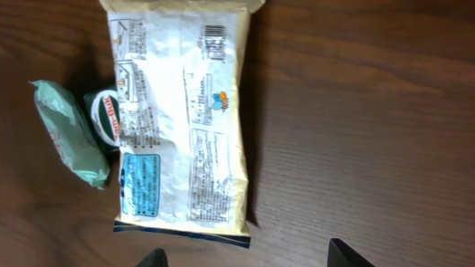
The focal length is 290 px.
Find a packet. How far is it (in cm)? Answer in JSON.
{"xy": [63, 119], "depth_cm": 28.7}
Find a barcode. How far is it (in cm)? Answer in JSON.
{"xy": [213, 32], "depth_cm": 21.0}
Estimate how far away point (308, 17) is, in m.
0.226
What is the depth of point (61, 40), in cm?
32.1
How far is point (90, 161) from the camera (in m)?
0.287
